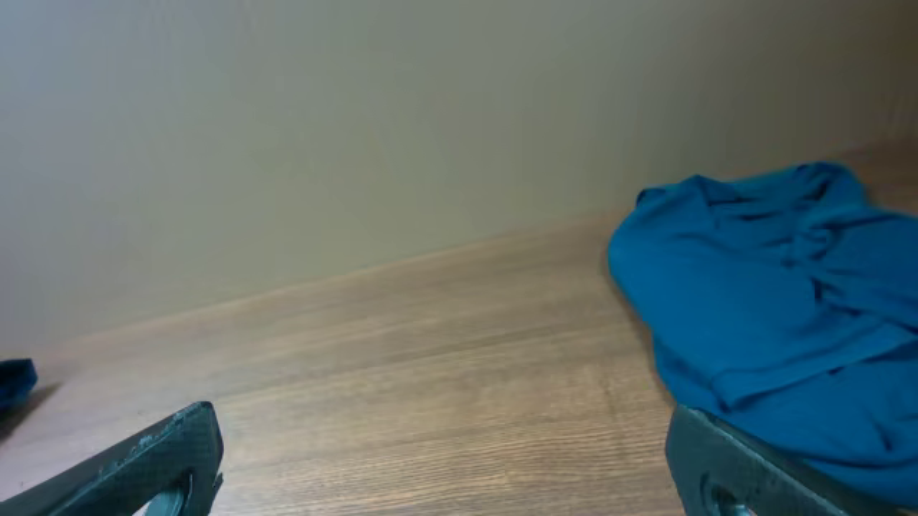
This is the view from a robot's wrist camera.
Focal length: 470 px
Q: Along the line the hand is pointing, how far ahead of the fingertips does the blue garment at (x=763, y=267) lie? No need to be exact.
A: 0.27 meters
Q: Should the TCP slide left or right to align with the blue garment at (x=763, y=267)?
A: right
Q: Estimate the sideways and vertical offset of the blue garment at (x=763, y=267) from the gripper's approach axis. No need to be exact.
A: 0.25 meters to the right; 0.09 meters down
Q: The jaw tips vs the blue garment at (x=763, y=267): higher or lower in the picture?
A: lower
